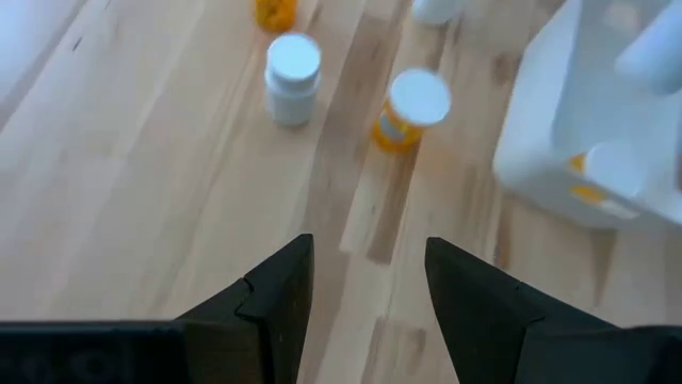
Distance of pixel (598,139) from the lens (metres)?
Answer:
Pixel (598,139) sits about 0.352 m away.
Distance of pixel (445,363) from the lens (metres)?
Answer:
Pixel (445,363) sits about 0.271 m away.
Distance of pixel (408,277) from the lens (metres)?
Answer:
Pixel (408,277) sits about 0.283 m away.
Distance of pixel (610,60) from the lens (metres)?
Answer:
Pixel (610,60) sits about 0.381 m away.
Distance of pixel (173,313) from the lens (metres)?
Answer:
Pixel (173,313) sits about 0.246 m away.
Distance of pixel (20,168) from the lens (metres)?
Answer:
Pixel (20,168) sits about 0.252 m away.
